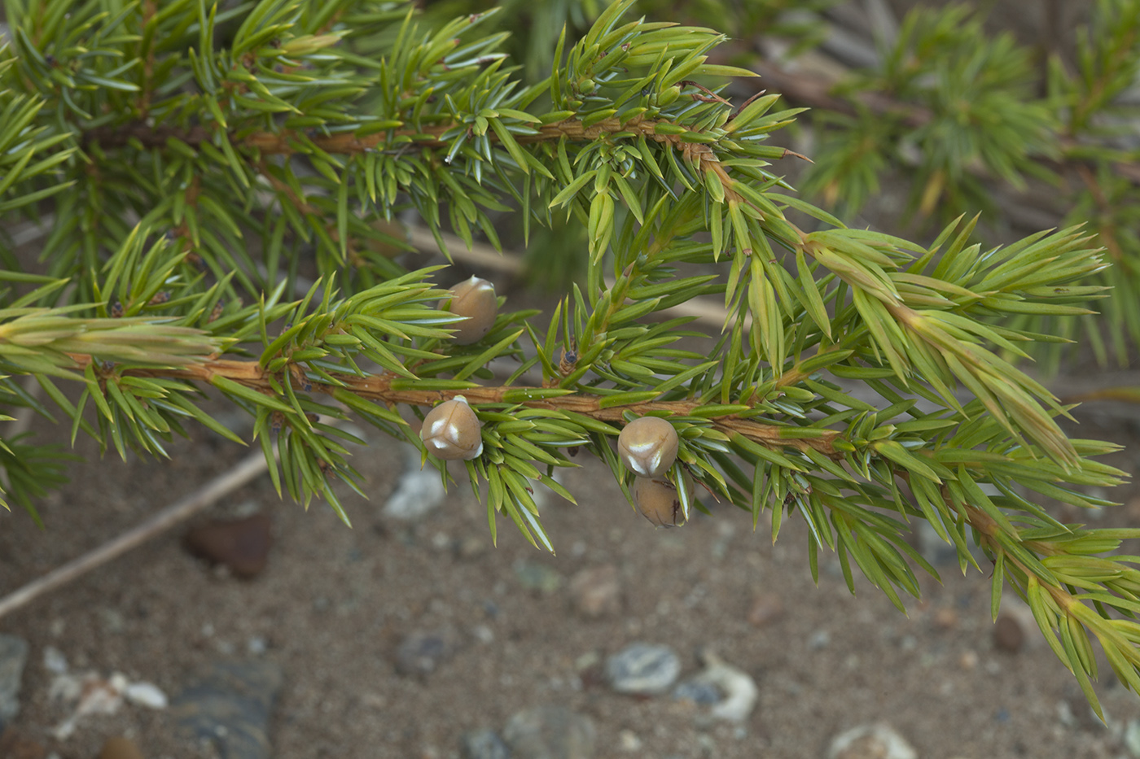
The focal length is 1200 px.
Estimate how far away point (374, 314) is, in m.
0.16
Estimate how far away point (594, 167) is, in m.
0.17
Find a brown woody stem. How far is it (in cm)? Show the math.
Pixel: (498, 394)
Edge pixels: (76, 359), (835, 434)
Apparent span = sqrt((835 - 76)**2 + (434 - 359)**2) = 763 px
Real span ~ 10.5 cm
Distance = focal length * real span / apparent span = 1200 * 10.5 / 763 = 16.5 cm
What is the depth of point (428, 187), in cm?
18.3
